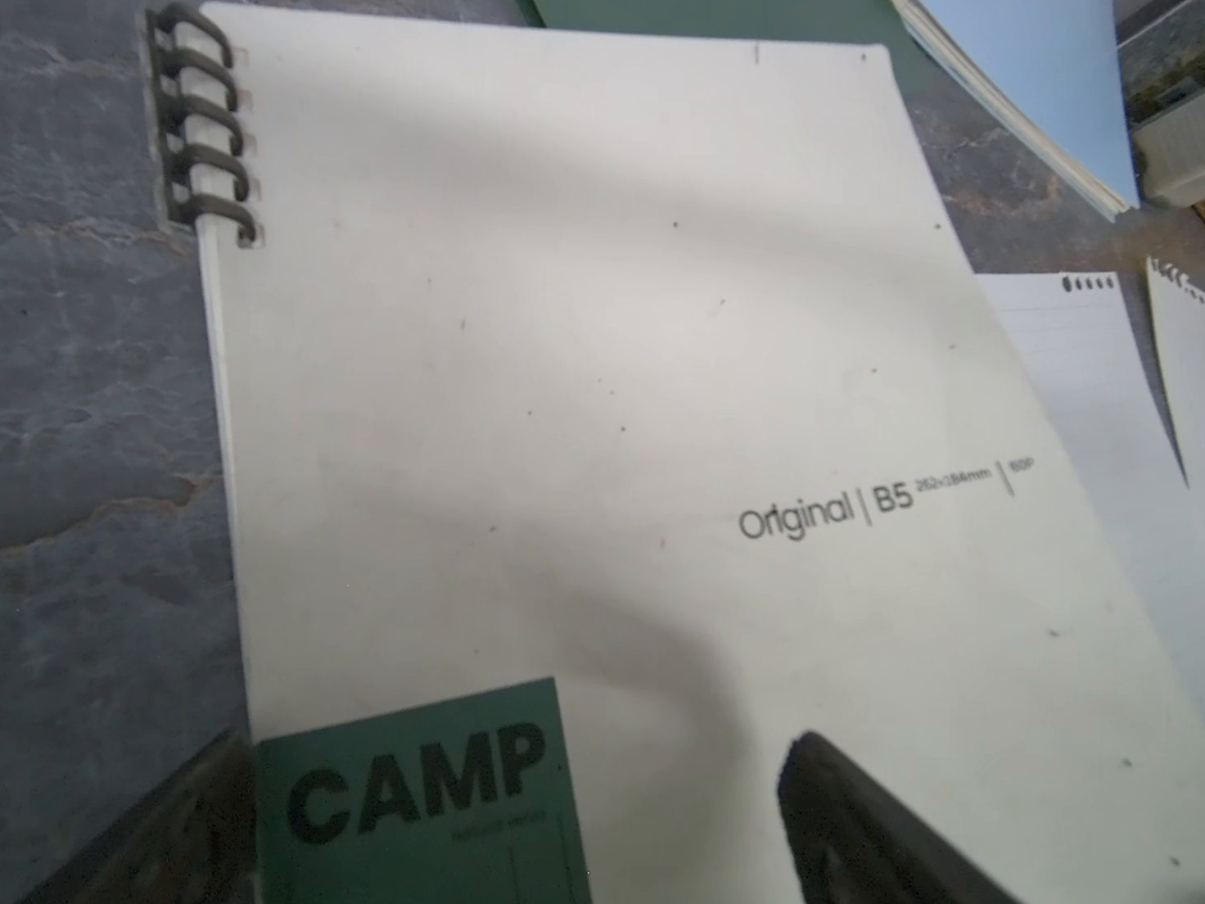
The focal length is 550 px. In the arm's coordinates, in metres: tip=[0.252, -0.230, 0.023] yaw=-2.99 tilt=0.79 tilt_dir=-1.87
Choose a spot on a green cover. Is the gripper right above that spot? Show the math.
Green cover: pixel (415, 806)
Going straight down, the gripper lands at: (485, 723)
Gap right in the image ≈ -0.013 m
Gap up in the image ≈ -0.012 m
Image right, in the arm's axes = (cos(yaw), sin(yaw)) = (cos(-2.99), sin(-2.99)) = (-0.989, -0.151)
Image up, in the arm's axes = (-sin(yaw), cos(yaw)) = (0.151, -0.989)
Move = gap right * image right + gap up * image up = -0.013 * (-0.989, -0.151) + (-0.012) * (0.151, -0.989) = (0.011, 0.014) m
Target = tip + move = (0.252, -0.230) + (0.011, 0.014) = (0.263, -0.216) m
Distance to move = sqrt(0.011^2 + 0.014^2) = 0.018 m
Lined up (within 0.02 m)? 0.018 < 0.02, so yes
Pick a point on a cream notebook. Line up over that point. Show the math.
Cream notebook: pixel (638, 438)
Going straight down, the gripper lands at: (485, 723)
Gap right in the image ≈ 0.034 m
Gap up in the image ≈ 0.058 m
Image right, in the arm's axes = (cos(yaw), sin(yaw)) = (cos(-2.99), sin(-2.99)) = (-0.989, -0.151)
Image up, in the arm's axes = (-sin(yaw), cos(yaw)) = (0.151, -0.989)
Move = gap right * image right + gap up * image up = 0.034 * (-0.989, -0.151) + 0.058 * (0.151, -0.989) = (-0.025, -0.062) m
Target = tip + move = (0.252, -0.230) + (-0.025, -0.062) = (0.227, -0.292) m
Distance to move = sqrt((-0.025)^2 + (-0.062)^2) = 0.067 m
Lined up before the move (within 0.02 m)? 0.067 >= 0.02, so no
